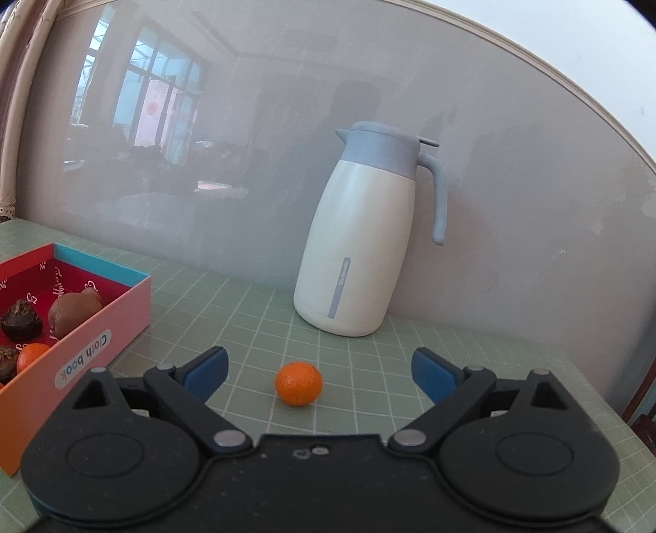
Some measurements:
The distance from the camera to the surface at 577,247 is 46 cm.
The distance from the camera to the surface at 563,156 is 41 cm.
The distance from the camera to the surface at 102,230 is 47 cm.
